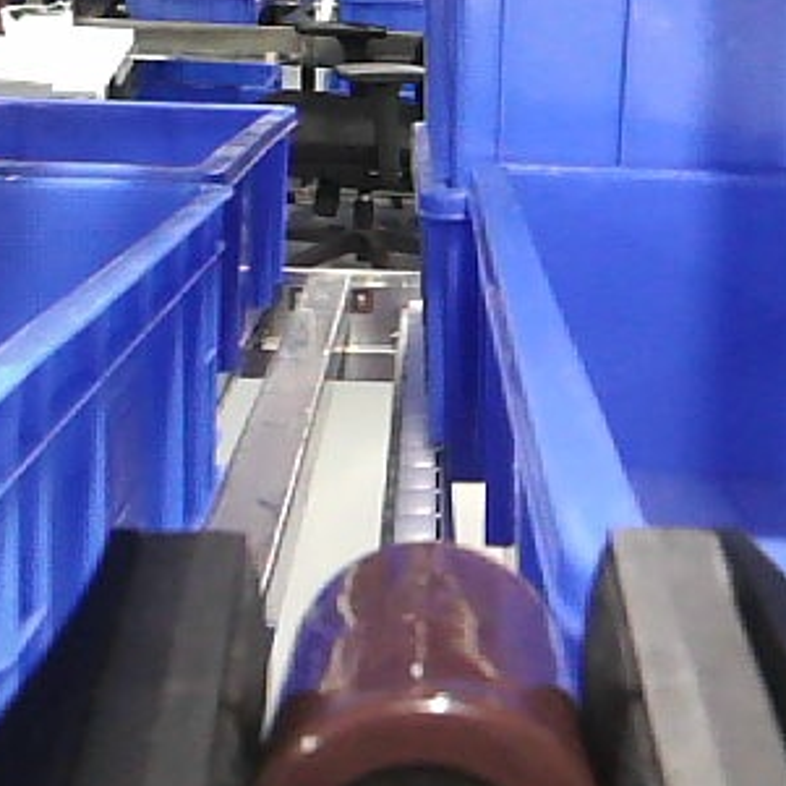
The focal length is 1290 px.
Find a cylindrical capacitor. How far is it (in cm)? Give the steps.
Pixel: (424, 769)
Endpoints: (270, 740), (578, 740)
Span in the image = 578 − 270 = 308 px
Physical span ≈ 2.3 cm
Distance from the camera = focal length × physical span / span in the image = 1290 × 2.3 / 308 = 9.6 cm
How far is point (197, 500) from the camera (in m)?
0.628
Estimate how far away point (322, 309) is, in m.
1.026
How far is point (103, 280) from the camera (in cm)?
42.5
